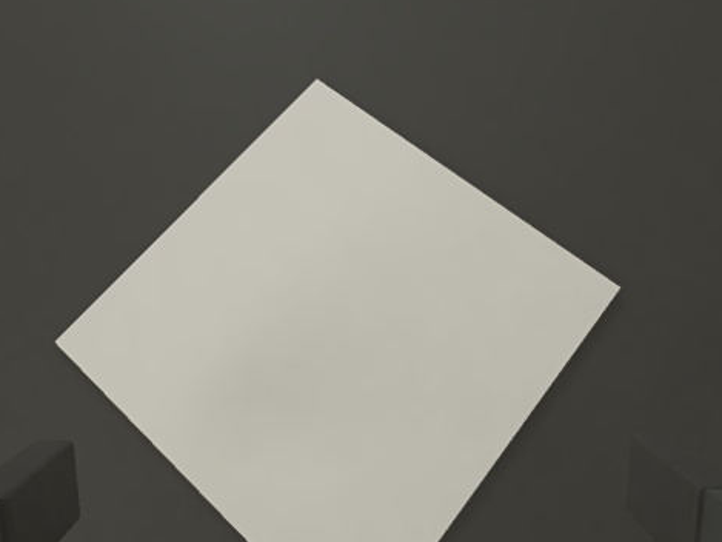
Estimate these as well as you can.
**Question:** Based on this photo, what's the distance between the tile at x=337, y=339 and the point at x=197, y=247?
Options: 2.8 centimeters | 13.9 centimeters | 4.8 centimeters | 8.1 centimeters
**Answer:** 4.8 centimeters

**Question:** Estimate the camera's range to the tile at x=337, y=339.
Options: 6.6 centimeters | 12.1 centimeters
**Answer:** 12.1 centimeters

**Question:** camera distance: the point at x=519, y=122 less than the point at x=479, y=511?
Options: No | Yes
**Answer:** No

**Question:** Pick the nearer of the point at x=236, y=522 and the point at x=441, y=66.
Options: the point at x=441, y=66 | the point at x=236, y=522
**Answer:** the point at x=236, y=522

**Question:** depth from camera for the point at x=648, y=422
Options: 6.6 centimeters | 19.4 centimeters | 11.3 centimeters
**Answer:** 11.3 centimeters

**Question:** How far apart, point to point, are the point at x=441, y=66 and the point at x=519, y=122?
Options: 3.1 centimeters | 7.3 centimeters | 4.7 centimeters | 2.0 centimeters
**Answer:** 3.1 centimeters

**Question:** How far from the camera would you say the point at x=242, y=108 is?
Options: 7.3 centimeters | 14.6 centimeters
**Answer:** 14.6 centimeters

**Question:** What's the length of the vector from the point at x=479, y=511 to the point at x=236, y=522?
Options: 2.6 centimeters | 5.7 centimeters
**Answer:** 5.7 centimeters

